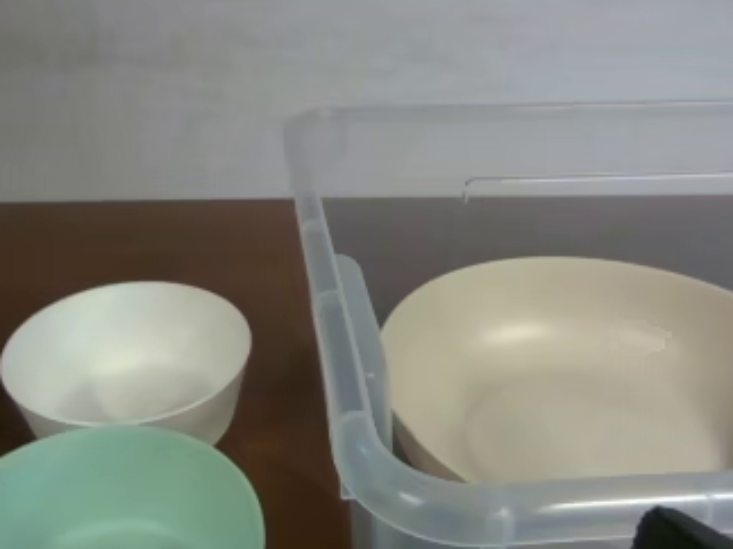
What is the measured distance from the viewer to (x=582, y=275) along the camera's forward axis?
0.405 meters

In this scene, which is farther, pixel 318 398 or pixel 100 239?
pixel 100 239

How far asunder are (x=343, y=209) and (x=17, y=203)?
356mm

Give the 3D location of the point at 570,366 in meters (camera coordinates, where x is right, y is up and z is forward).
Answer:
(0.104, -0.048, 0.393)

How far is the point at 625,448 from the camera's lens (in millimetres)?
365

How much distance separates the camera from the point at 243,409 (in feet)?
1.251

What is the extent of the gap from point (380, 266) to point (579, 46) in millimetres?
292

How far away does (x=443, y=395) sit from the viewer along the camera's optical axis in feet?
1.152

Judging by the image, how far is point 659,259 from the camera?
448mm

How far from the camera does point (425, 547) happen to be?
17.1 centimetres

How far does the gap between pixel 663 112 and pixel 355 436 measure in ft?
1.005

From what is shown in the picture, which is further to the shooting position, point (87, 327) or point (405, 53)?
point (405, 53)

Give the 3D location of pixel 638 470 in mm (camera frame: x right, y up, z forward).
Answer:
(123, -90, 347)

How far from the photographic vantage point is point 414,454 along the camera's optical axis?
0.924 ft

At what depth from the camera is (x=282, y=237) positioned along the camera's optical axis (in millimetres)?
562

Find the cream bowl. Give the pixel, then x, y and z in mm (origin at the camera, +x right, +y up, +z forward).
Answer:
(625, 393), at (133, -62, 396)

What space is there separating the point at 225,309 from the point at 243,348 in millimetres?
33

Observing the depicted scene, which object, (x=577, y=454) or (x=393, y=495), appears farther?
(x=577, y=454)
